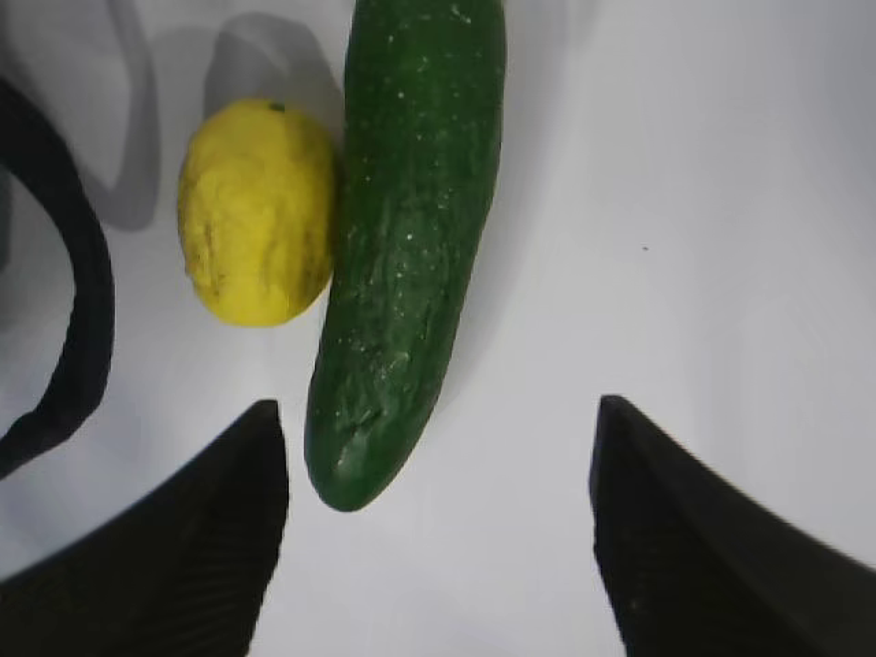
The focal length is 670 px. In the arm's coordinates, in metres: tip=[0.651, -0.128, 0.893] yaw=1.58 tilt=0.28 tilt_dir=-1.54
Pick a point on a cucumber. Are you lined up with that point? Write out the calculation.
Cucumber: at (424, 74)
Where the gripper would land: (517, 251)
Gap right in the picture: about -0.020 m
Gap up in the picture: about 0.056 m
Picture right, in the arm's axes = (cos(yaw), sin(yaw)) = (cos(1.58), sin(1.58)) = (-0.009, 1.000)
Picture up, in the arm's axes = (-sin(yaw), cos(yaw)) = (-1.000, -0.009)
Move = gap right * picture right + gap up * picture up = -0.020 * (-0.009, 1.000) + 0.056 * (-1.000, -0.009) = (-0.056, -0.021) m
New position = tip + move = (0.651, -0.128) + (-0.056, -0.021) = (0.595, -0.149) m
Length of the move = sqrt((-0.056)^2 + (-0.021)^2) = 0.060 m
Lined up (within 0.02 m)? 0.060 >= 0.02, so no
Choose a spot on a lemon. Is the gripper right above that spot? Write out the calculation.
Lemon: at (256, 178)
Where the gripper would land: (517, 251)
Gap right in the picture: about -0.068 m
Gap up in the picture: about 0.029 m
Picture right, in the arm's axes = (cos(yaw), sin(yaw)) = (cos(1.58), sin(1.58)) = (-0.009, 1.000)
Picture up, in the arm's axes = (-sin(yaw), cos(yaw)) = (-1.000, -0.009)
Move = gap right * picture right + gap up * picture up = -0.068 * (-0.009, 1.000) + 0.029 * (-1.000, -0.009) = (-0.028, -0.068) m
New position = tip + move = (0.651, -0.128) + (-0.028, -0.068) = (0.623, -0.196) m
Length of the move = sqrt((-0.028)^2 + (-0.068)^2) = 0.074 m
Lined up (within 0.02 m)? 0.074 >= 0.02, so no
